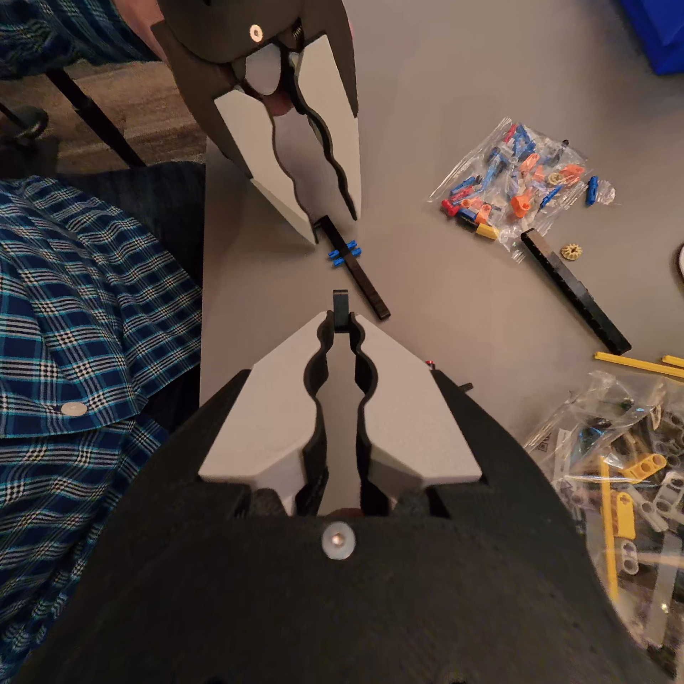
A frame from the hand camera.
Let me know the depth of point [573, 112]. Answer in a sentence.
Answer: From where the picture was taken, point [573, 112] is about 0.248 metres away.
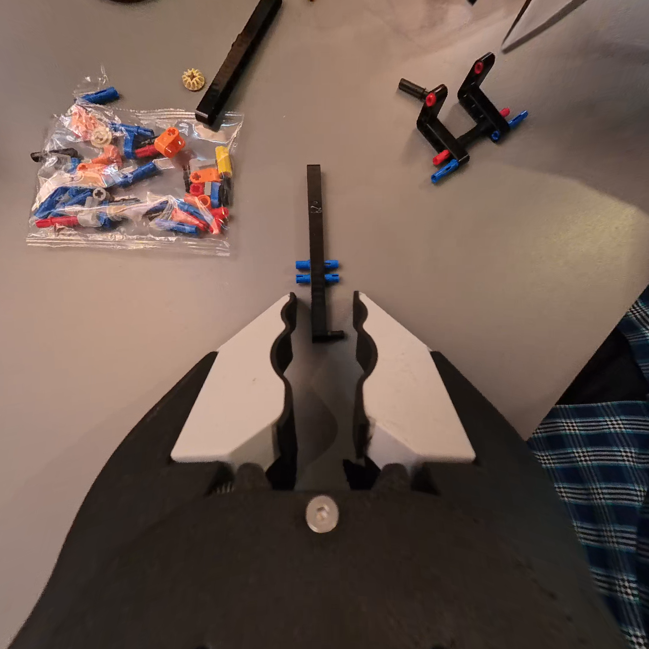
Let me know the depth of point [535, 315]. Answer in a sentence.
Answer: From where the picture was taken, point [535, 315] is about 0.156 metres away.
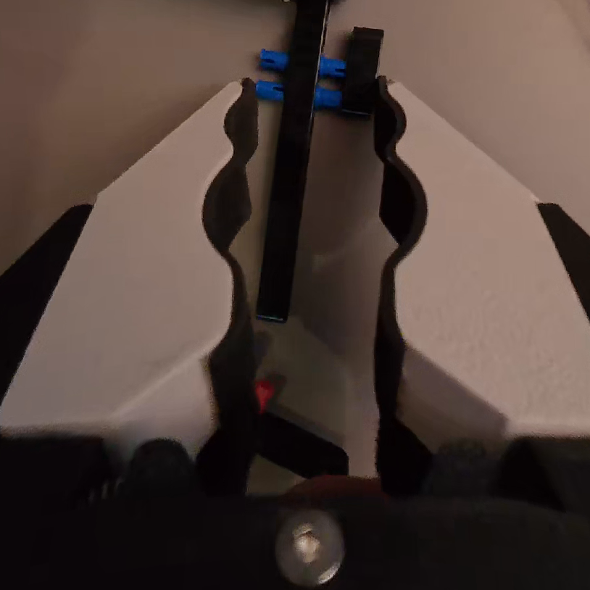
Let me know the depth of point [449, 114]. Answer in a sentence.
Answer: From where the picture was taken, point [449, 114] is about 0.145 metres away.
